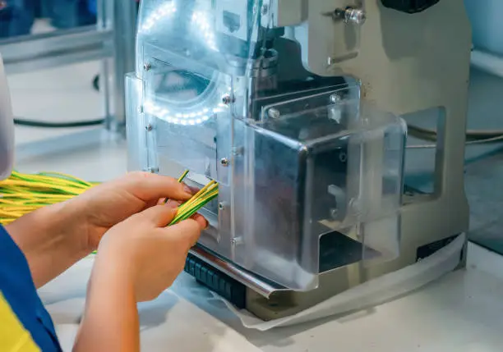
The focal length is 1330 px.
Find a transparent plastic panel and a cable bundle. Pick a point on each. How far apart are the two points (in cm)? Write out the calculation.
Transparent plastic panel: pixel (319, 189), depth: about 164.4 cm
Cable bundle: pixel (196, 200), depth: about 171.2 cm
Gap across the image: about 15.6 cm
Depth gap = 171.2 - 164.4 = 6.8 cm
Straight-line distance = sqrt(gap across the image^2 + depth gap^2) = sqrt(15.6^2 + 6.8^2) = 17.0 cm
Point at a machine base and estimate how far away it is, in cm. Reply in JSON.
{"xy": [291, 299], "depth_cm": 175.4}
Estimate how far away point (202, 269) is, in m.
1.810
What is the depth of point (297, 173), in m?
1.616
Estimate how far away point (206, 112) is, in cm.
171.1
